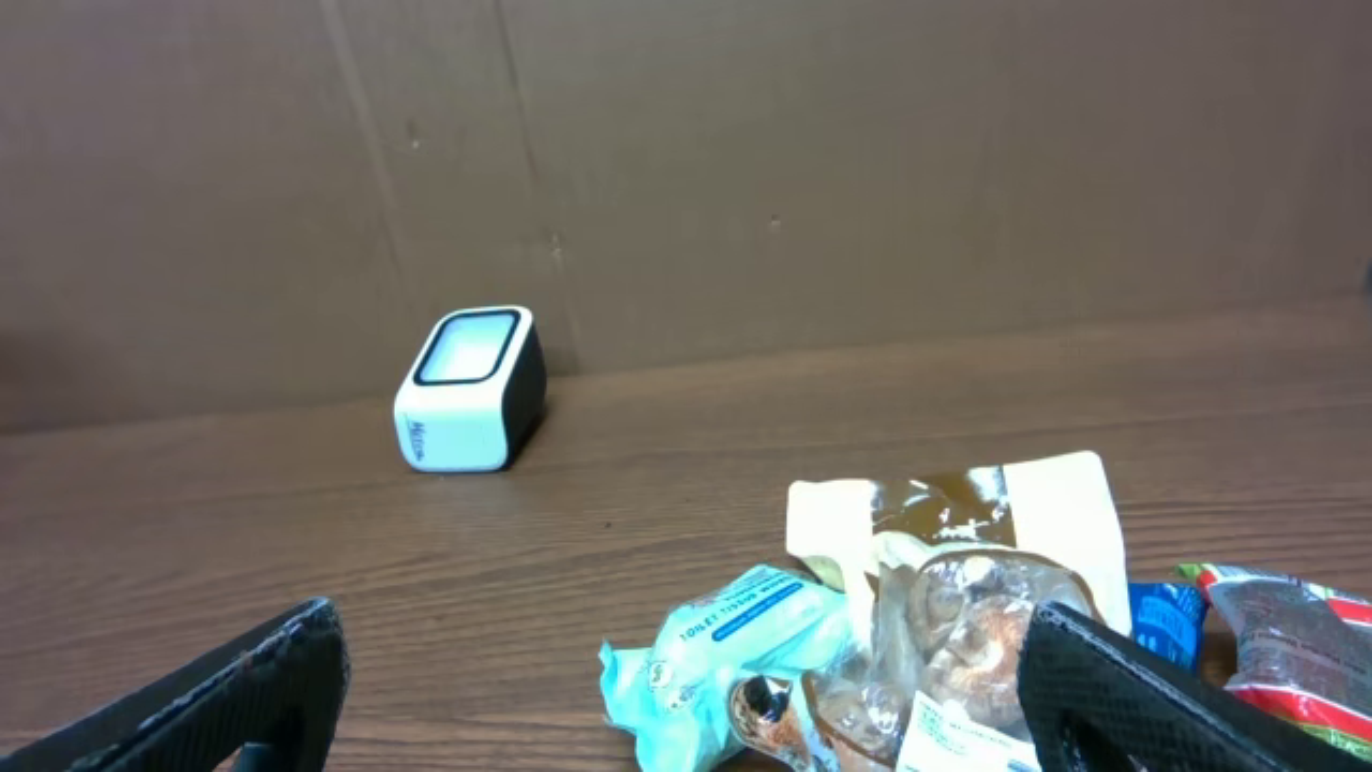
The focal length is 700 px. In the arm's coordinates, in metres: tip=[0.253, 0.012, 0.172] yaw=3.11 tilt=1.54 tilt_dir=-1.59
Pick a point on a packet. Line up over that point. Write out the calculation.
Packet: at (764, 625)
Where the gripper would land: below the picture
Error right in the picture ~ 0.012 m
Error up in the picture ~ 0.145 m
Picture right, in the arm's axes = (cos(yaw), sin(yaw)) = (cos(3.11), sin(3.11)) = (-1.000, 0.032)
Picture up, in the arm's axes = (-sin(yaw), cos(yaw)) = (-0.032, -1.000)
Move = error right * picture right + error up * picture up = 0.012 * (-1.000, 0.032) + 0.145 * (-0.032, -1.000) = (-0.017, -0.145) m
Goal = tip + move = (0.253, 0.012) + (-0.017, -0.145) = (0.236, -0.133) m
Distance to move = sqrt((-0.017)**2 + (-0.145)**2) = 0.146 m
Lined up before moving (within 0.02 m)? 0.146 >= 0.02, so no
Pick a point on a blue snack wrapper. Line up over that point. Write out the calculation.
Blue snack wrapper: at (1169, 607)
Where the gripper would land: below the picture
Error right in the picture ~ 0.168 m
Error up in the picture ~ 0.133 m
Picture right, in the arm's axes = (cos(yaw), sin(yaw)) = (cos(3.11), sin(3.11)) = (-1.000, 0.032)
Picture up, in the arm's axes = (-sin(yaw), cos(yaw)) = (-0.032, -1.000)
Move = error right * picture right + error up * picture up = 0.168 * (-1.000, 0.032) + 0.133 * (-0.032, -1.000) = (-0.172, -0.128) m
Goal = tip + move = (0.253, 0.012) + (-0.172, -0.128) = (0.081, -0.116) m
Distance to move = sqrt((-0.172)**2 + (-0.128)**2) = 0.214 m
Lined up before moving (within 0.02 m)? 0.214 >= 0.02, so no
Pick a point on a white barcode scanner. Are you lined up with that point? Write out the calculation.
White barcode scanner: at (468, 397)
Where the gripper would land: below the picture
Error right in the picture ~ -0.178 m
Error up in the picture ~ 0.373 m
Picture right, in the arm's axes = (cos(yaw), sin(yaw)) = (cos(3.11), sin(3.11)) = (-1.000, 0.032)
Picture up, in the arm's axes = (-sin(yaw), cos(yaw)) = (-0.032, -1.000)
Move = error right * picture right + error up * picture up = -0.178 * (-1.000, 0.032) + 0.373 * (-0.032, -1.000) = (0.166, -0.379) m
Goal = tip + move = (0.253, 0.012) + (0.166, -0.379) = (0.419, -0.367) m
Distance to move = sqrt(0.166**2 + (-0.379)**2) = 0.414 m
Lined up (within 0.02 m)? 0.414 >= 0.02, so no
